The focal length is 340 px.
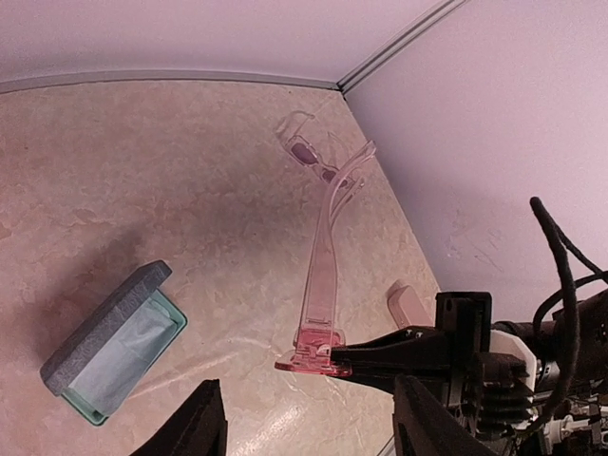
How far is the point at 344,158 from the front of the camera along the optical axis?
713 mm

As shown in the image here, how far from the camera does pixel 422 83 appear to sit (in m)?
0.752

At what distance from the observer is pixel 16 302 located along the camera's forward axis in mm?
245

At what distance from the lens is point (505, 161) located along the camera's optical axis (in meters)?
0.669

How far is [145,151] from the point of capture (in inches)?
16.17

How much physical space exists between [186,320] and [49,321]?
0.154 metres

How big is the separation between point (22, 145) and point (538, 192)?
36.74 inches

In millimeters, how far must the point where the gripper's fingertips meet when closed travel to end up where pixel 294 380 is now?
369

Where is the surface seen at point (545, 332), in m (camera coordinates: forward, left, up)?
(0.189, -0.172, -0.074)

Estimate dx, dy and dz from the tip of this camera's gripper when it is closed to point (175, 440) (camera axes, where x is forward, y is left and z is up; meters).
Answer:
(-0.034, 0.030, 0.004)

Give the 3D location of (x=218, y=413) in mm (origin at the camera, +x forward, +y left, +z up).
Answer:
(85, 25, -53)

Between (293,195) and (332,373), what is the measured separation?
0.405 metres

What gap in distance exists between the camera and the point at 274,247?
495 millimetres

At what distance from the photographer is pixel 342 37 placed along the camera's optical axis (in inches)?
25.80

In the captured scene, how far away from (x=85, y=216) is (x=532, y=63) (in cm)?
86.4

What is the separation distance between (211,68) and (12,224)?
0.443m

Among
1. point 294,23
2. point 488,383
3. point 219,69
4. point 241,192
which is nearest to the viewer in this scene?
point 488,383

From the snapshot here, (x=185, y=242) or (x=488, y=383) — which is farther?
(x=185, y=242)

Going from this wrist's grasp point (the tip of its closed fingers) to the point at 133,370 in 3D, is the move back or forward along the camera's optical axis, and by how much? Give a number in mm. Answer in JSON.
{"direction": "forward", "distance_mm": 201}

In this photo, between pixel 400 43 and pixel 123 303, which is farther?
pixel 400 43

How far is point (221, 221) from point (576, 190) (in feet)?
2.386

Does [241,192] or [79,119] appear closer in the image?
[79,119]

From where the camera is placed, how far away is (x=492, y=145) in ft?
2.232

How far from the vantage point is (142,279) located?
0.891 feet

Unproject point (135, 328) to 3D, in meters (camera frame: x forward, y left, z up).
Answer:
(0.315, 0.180, -0.106)

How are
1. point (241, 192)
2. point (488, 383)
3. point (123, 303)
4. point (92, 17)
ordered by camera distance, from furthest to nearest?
point (241, 192) → point (92, 17) → point (123, 303) → point (488, 383)

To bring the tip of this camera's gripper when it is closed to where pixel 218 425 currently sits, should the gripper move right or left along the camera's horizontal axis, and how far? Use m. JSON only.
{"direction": "left", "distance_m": 0.026}
